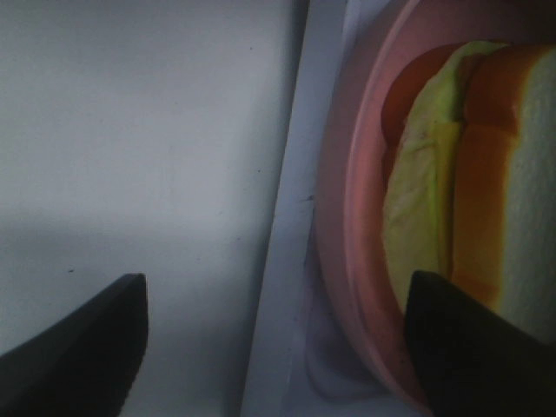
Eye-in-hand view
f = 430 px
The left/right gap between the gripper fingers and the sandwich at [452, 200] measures 74 mm right.
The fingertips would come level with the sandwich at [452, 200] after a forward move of 65 mm.
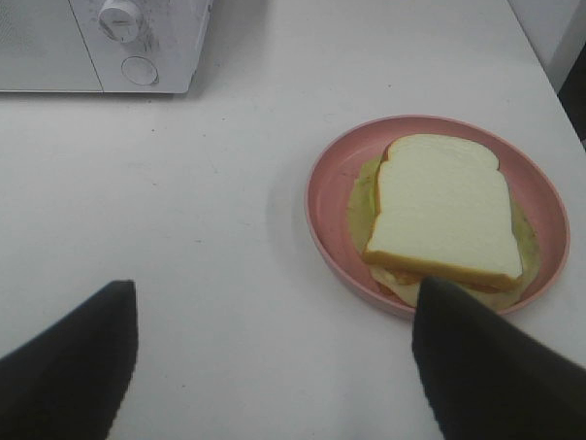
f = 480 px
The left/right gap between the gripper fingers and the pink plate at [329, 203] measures 54 mm right.
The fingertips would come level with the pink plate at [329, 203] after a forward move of 295 mm.
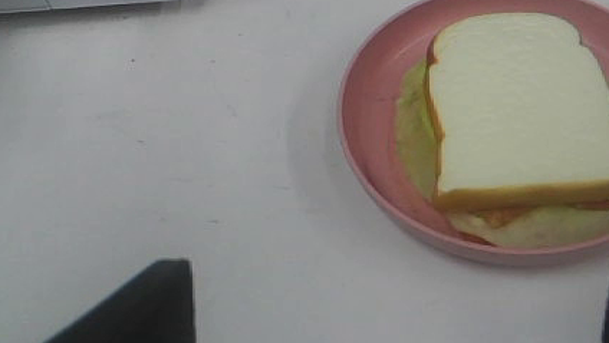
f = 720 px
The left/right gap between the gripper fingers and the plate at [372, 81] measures 10 mm left.
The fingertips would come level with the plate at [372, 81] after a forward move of 338 mm.
